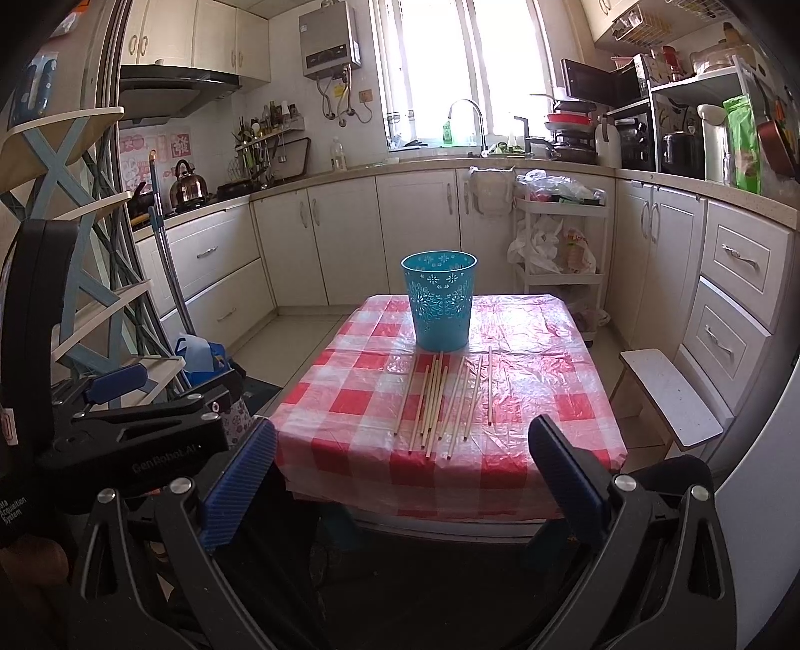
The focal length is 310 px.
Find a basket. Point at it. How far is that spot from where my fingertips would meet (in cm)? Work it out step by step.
Where the fingertips would meet: at (404, 419), depth ≈ 12.9 cm
Basket: at (440, 278), depth ≈ 47.7 cm
Forward = object depth − fingertip depth = 47.7 − 12.9 = 34.8 cm
Right of the fingertips ≈ 5.9 cm
Down from the fingertips ≈ -12.5 cm
Straight-line distance = √(forward² + right² + down²) = √(34.8² + 5.9² + (-12.5)²) = 37.4 cm
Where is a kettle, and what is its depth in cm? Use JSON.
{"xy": [190, 190], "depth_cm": 126.6}
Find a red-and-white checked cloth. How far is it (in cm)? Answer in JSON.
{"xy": [340, 450], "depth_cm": 37.3}
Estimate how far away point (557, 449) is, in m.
0.092
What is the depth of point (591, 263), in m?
1.053
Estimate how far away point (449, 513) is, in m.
0.363
